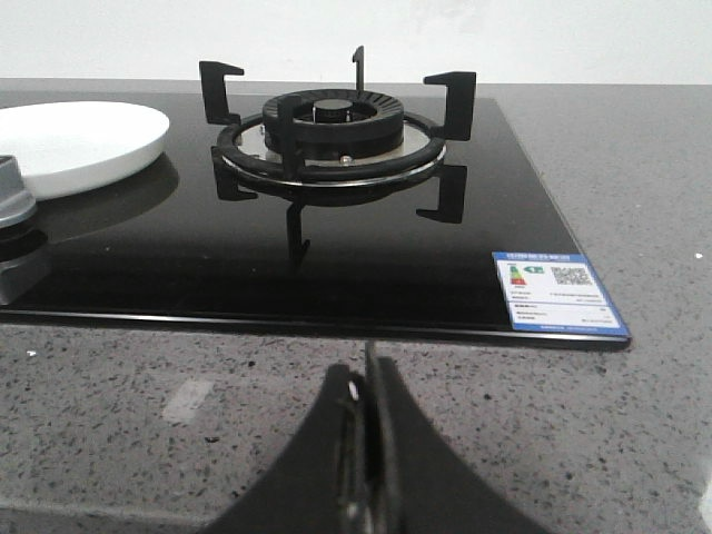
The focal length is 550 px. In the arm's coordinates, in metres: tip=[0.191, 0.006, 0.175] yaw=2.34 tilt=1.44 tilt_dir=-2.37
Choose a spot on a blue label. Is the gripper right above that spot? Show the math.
Blue label: pixel (556, 289)
Where the gripper would land: below the picture
Error right in the picture ≈ 0.090 m
Error up in the picture ≈ 0.130 m
Picture right, in the arm's axes = (cos(yaw), sin(yaw)) = (cos(2.34), sin(2.34)) = (-0.696, 0.718)
Picture up, in the arm's axes = (-sin(yaw), cos(yaw)) = (-0.718, -0.696)
Move = error right * picture right + error up * picture up = 0.090 * (-0.696, 0.718) + 0.130 * (-0.718, -0.696) = (-0.156, -0.026) m
Target = tip + move = (0.191, 0.006) + (-0.156, -0.026) = (0.035, -0.020) m
Distance to move = sqrt((-0.156)^2 + (-0.026)^2) = 0.158 m
Lined up (within 0.02 m)? 0.158 >= 0.02, so no
